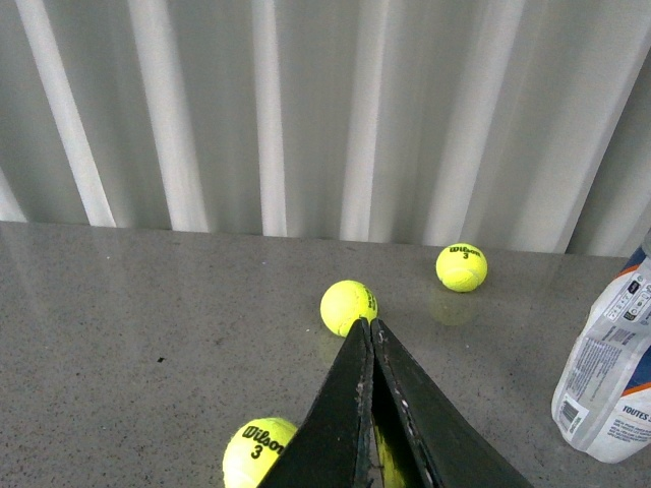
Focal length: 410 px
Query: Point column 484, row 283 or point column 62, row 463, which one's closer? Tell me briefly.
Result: It's point column 62, row 463.
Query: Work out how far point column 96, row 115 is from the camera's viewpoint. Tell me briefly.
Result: Maybe 594 millimeters.
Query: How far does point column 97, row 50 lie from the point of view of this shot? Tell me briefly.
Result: That's 560 millimeters.
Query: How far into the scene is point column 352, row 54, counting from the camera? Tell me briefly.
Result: 543 millimeters from the camera.
